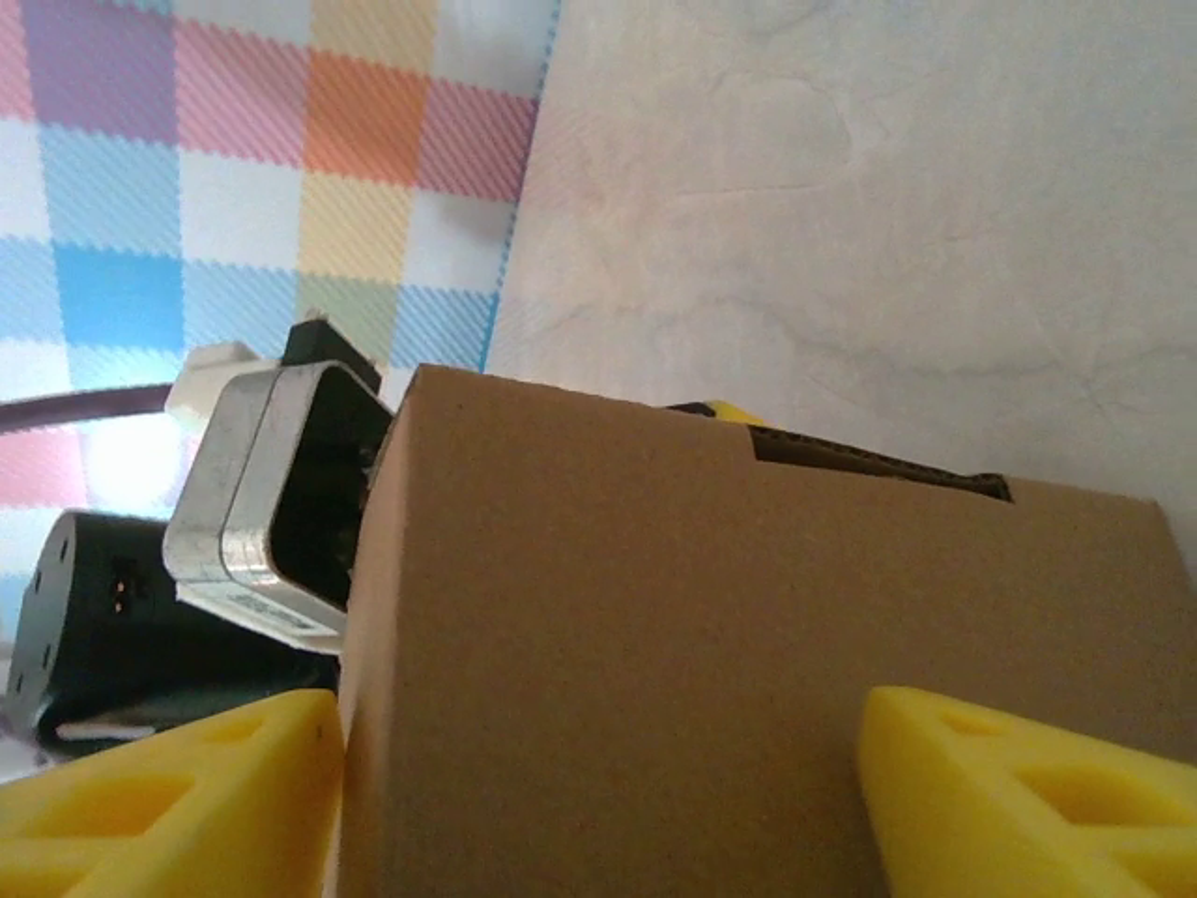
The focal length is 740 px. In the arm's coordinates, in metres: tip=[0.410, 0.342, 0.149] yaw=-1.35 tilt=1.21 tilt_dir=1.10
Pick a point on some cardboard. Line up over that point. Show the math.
Cardboard: at (625, 625)
Going straight down, the gripper lands at: (1190, 663)
Gap right in the image ~ 0.006 m, ignoring height (the point only appears left of the landing spot because of the viewpoint)
Gap up in the image ~ 0.013 m
Image right, in the arm's axes = (cos(yaw), sin(yaw)) = (cos(-1.35), sin(-1.35)) = (0.219, -0.976)
Image up, in the arm's axes = (-sin(yaw), cos(yaw)) = (0.976, 0.219)
Move = gap right * image right + gap up * image up = 0.006 * (0.219, -0.976) + 0.013 * (0.976, 0.219) = (0.014, -0.003) m
Goal = tip + move = (0.410, 0.342) + (0.014, -0.003) = (0.424, 0.339) m
Distance to move = sqrt(0.014**2 + (-0.003)**2) = 0.014 m
Lined up already (within 0.02 m)? 0.014 < 0.02, so yes
